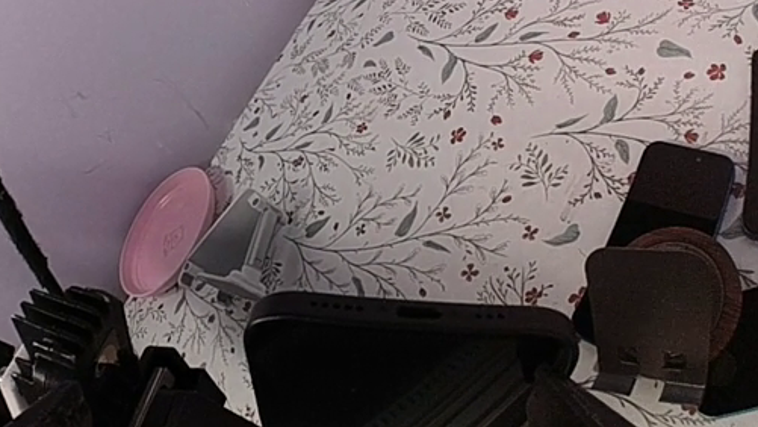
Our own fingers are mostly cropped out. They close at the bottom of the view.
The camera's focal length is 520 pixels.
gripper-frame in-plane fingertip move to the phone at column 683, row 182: right by 24.7 centimetres, then down by 4.9 centimetres
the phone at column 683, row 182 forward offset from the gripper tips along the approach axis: 17.4 centimetres
